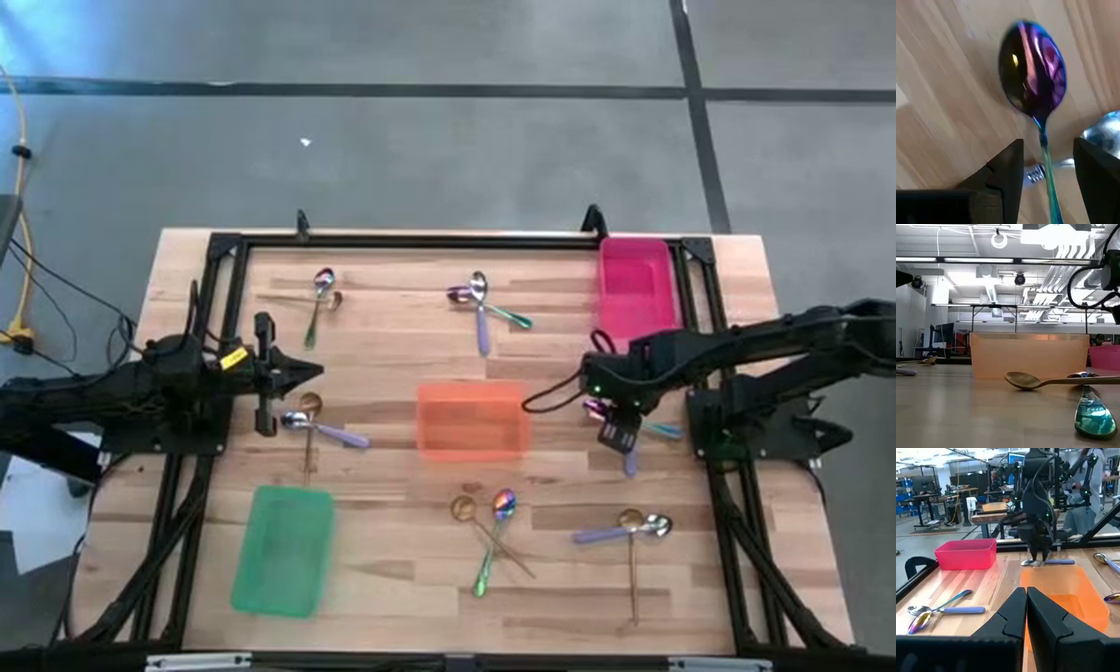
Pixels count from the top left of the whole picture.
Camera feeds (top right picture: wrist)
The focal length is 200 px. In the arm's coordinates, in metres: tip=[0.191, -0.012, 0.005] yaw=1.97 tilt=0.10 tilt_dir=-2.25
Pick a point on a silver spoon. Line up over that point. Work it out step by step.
Silver spoon: pixel (1117, 137)
Going straight down, the gripper lands at: (1049, 138)
Gap right in the image ≈ 0.041 m
Gap up in the image ≈ 0.000 m
Image right, in the arm's axes = (cos(yaw), sin(yaw)) = (cos(1.97), sin(1.97)) = (-0.389, 0.921)
Image up, in the arm's axes = (-sin(yaw), cos(yaw)) = (-0.921, -0.389)
Move = gap right × image right + gap up × image up = 0.041 × (-0.389, 0.921) + 0.000 × (-0.921, -0.389) = (-0.016, 0.038) m
New position = tip + move = (0.191, -0.012) + (-0.016, 0.038) = (0.175, 0.026) m
Length of the move = √((-0.016)² + 0.038²) = 0.041 m
Lined up before the move (within 0.02 m)? 0.041 ≥ 0.02, so no
